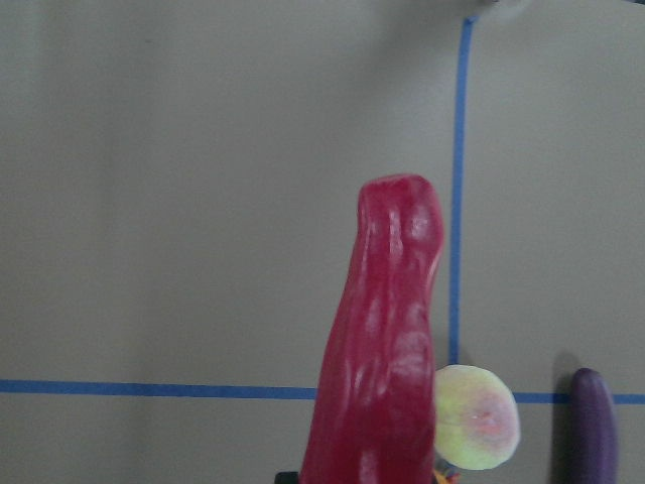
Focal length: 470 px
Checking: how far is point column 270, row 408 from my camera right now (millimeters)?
Around 396 mm.
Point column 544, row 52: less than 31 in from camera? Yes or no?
yes
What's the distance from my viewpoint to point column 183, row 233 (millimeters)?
Somewhere near 387 mm.
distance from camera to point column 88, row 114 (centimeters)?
The depth is 37.7 cm.
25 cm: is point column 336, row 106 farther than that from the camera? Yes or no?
yes
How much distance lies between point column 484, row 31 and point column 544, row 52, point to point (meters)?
Straight line: 0.064 m.
